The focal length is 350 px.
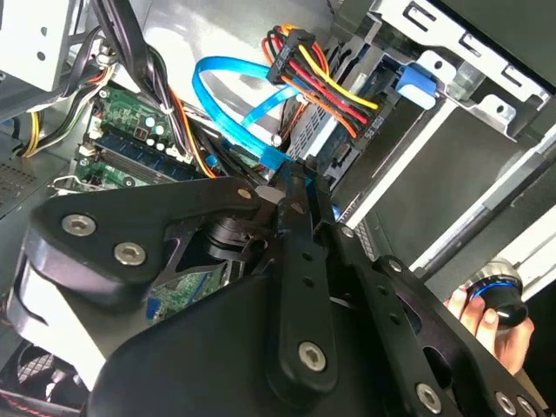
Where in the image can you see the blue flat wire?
(228, 124)

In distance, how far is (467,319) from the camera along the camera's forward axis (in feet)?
1.256

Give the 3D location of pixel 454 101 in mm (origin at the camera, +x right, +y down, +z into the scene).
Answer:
(78, -46, 149)

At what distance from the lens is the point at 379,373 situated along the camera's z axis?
72 mm

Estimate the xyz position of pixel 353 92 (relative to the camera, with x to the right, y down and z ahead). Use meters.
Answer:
(0.035, -0.052, 0.156)

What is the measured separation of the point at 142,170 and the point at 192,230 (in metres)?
0.231

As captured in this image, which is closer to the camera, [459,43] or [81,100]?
[459,43]

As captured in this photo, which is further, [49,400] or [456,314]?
[456,314]

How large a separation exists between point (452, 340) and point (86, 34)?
25.3 centimetres

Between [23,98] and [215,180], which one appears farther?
[23,98]

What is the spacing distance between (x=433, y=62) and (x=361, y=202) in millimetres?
72

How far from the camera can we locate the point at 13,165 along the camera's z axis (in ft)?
0.960

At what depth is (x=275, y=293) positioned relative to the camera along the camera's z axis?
3.02 inches

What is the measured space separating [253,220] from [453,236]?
116 millimetres

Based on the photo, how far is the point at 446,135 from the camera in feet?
0.785

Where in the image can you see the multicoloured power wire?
[326, 82]

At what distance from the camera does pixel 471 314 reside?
0.382 metres

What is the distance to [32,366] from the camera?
0.308 meters

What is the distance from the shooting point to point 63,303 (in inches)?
2.53
